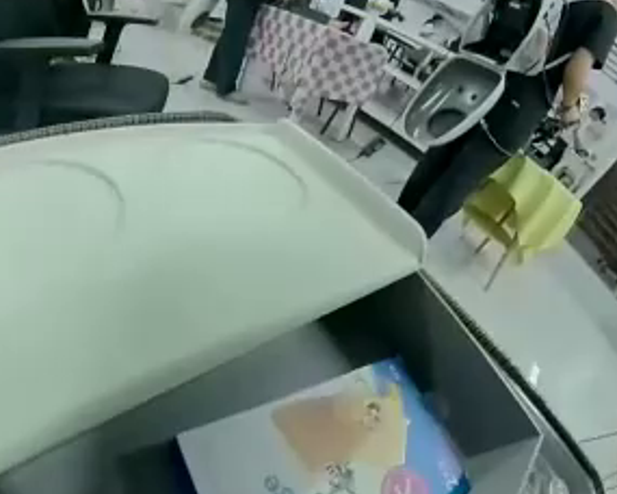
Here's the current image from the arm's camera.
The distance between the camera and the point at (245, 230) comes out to 0.15 meters.
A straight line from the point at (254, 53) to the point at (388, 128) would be 1.53 meters long.
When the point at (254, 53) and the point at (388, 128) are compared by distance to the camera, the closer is the point at (254, 53).
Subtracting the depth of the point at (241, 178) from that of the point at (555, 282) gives 2.47 meters.
